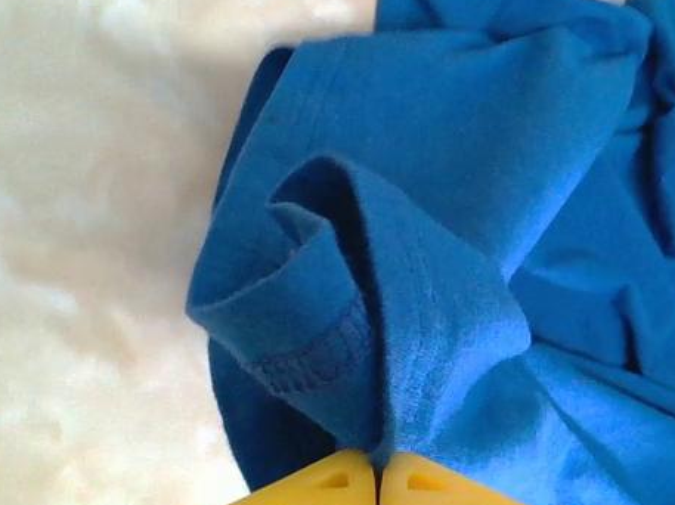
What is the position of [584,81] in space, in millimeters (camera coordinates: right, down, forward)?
(117, -81, 270)

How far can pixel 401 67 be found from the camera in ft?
0.803

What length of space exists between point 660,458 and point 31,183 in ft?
1.034

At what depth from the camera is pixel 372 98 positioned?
23.4 centimetres

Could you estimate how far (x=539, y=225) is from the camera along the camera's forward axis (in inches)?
8.83

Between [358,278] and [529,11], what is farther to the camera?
[529,11]

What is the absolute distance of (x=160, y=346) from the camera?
19.7 centimetres

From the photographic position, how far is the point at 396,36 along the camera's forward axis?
9.94 inches

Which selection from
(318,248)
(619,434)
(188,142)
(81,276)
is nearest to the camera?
(318,248)

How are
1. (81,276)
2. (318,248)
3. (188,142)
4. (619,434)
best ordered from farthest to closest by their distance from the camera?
(619,434) > (188,142) > (81,276) > (318,248)

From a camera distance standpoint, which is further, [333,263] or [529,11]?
[529,11]

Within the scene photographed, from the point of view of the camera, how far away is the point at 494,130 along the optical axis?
240 millimetres

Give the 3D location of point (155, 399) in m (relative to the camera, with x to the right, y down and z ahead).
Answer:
(-0.060, 0.048, 0.193)

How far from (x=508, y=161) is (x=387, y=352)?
0.515 feet

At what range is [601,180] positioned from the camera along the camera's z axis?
323mm

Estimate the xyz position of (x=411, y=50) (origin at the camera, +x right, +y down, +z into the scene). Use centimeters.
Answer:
(3.2, -8.7, 25.1)

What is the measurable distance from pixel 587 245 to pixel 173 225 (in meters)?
0.215

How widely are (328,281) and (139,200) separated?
0.130 metres

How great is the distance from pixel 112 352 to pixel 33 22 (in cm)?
11.1

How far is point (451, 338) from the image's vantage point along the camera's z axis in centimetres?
11.2

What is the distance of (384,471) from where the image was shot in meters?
0.082

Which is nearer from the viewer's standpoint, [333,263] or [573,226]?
[333,263]

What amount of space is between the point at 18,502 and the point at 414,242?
140 mm
